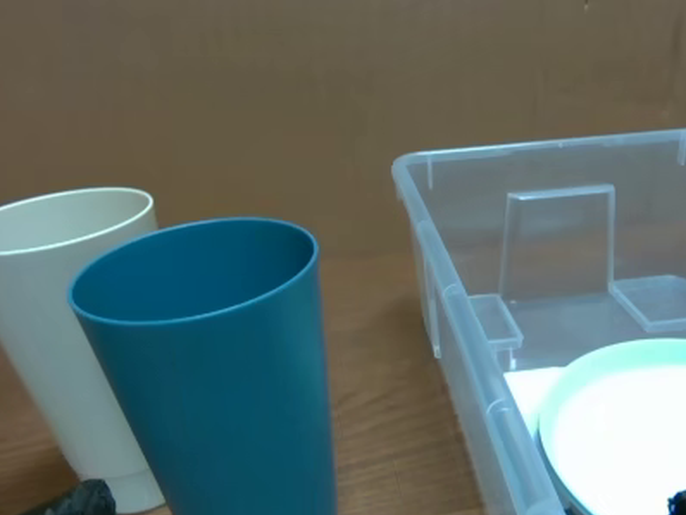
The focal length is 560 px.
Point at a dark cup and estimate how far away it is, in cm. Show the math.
Position in the image: (249, 505)
Opposite edges: (147, 456), (325, 369)
Span in the image = √((325 − 147)² + (456 − 369)²) = 198 px
Physical span ≈ 7.4 cm
Depth = focal length × physical span ÷ span in the image = 560 × 7.4 ÷ 198 = 20.9 cm
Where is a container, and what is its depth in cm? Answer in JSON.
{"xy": [609, 240], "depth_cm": 48.0}
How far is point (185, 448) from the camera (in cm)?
19.9
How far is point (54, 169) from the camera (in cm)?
54.8
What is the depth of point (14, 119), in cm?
52.3
